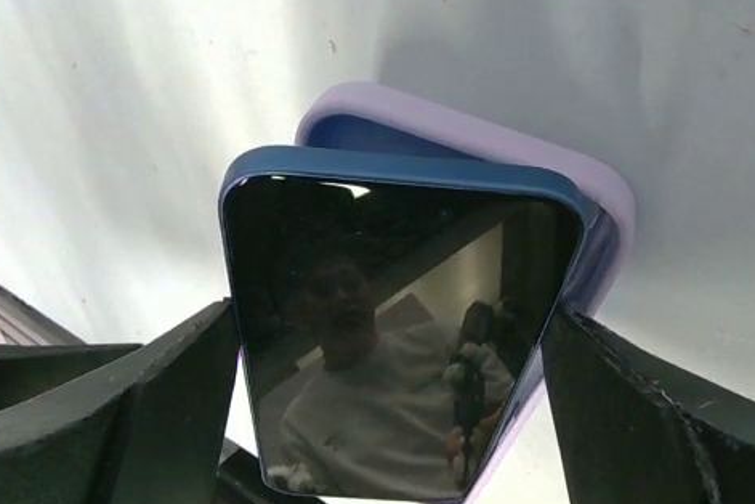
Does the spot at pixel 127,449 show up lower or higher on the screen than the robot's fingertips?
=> lower
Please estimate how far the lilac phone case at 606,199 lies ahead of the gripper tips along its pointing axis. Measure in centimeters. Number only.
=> 0.6
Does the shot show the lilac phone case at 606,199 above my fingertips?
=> yes
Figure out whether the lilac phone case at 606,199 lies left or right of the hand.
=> right
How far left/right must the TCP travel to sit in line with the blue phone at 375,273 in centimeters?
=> 0.1 left
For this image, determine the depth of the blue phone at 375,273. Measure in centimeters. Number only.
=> 12.7
